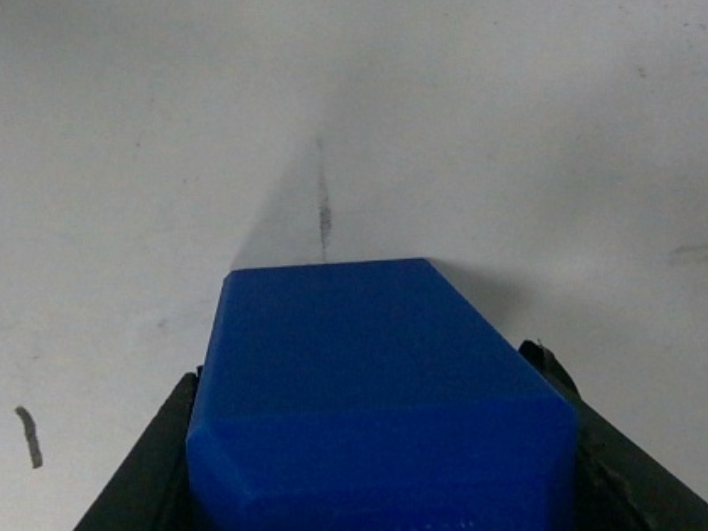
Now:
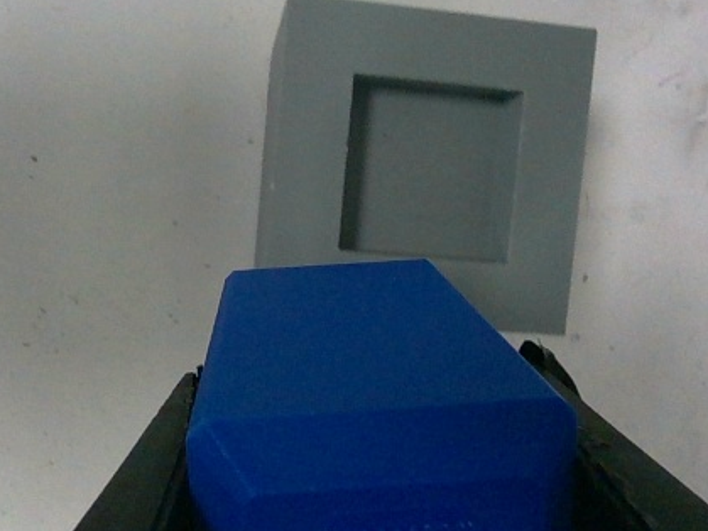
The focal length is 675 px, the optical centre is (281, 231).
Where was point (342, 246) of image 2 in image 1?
out of view
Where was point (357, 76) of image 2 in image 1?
out of view
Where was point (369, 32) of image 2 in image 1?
out of view
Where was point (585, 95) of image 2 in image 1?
out of view
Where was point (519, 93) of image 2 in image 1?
out of view
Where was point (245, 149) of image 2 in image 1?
out of view
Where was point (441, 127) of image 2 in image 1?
out of view
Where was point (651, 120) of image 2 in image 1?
out of view
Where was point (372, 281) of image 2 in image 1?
on the gripper
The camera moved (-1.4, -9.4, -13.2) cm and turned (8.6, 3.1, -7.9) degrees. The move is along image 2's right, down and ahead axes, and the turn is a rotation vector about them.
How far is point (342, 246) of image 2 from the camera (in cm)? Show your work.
Match in image 1: out of view, so can't triangulate
Estimated depth: about 19.1 cm
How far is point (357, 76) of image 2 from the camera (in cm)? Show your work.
Match in image 1: out of view, so can't triangulate
Estimated depth: about 18.7 cm
